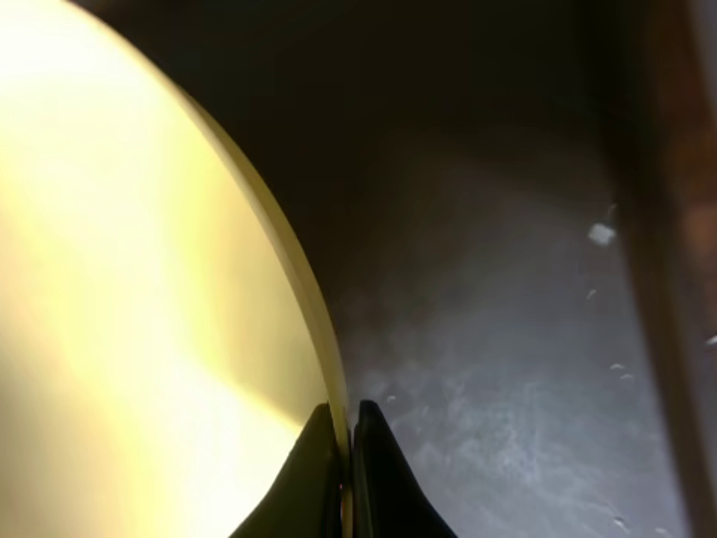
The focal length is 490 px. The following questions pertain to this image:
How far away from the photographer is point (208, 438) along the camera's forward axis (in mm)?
132

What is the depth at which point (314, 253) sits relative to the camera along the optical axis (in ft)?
0.672

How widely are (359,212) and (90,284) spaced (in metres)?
0.100

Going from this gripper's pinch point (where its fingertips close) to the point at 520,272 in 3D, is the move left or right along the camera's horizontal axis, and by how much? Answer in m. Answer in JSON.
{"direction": "right", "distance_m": 0.061}

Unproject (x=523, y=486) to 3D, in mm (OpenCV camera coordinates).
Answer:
(61, 80, 181)

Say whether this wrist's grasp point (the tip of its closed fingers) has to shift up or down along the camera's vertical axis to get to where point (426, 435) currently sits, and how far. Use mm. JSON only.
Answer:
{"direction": "down", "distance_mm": 32}

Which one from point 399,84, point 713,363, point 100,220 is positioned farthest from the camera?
point 399,84

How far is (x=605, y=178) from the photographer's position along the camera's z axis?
159 millimetres

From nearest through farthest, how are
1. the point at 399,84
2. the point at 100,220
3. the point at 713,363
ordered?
the point at 100,220, the point at 713,363, the point at 399,84

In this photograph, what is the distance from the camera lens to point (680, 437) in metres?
0.159

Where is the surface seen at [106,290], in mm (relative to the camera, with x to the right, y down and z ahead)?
(-72, 6, 136)

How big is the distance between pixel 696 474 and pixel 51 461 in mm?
205

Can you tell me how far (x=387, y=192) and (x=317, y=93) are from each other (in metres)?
0.050

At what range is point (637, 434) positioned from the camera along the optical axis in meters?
0.164

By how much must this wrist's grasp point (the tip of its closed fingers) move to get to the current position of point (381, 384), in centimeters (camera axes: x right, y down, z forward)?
(1.3, 1.3, 10.4)

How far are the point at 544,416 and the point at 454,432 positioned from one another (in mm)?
34

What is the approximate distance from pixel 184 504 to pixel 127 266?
0.069 meters

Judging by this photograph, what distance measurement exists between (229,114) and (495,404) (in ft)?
0.537

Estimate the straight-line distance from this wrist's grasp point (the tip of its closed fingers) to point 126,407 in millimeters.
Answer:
79

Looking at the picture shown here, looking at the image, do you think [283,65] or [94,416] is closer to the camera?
[94,416]

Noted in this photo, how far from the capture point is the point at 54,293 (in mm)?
142

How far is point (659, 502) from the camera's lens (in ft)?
0.538

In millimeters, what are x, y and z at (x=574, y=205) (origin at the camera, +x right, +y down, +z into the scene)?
(72, -21, 163)

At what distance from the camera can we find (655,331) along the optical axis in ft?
0.520

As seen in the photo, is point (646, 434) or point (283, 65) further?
point (283, 65)

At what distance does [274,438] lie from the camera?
12.3 centimetres
